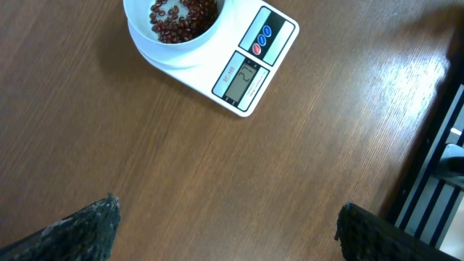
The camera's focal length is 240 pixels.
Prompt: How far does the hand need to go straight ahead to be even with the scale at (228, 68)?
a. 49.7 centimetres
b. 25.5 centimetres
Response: b. 25.5 centimetres

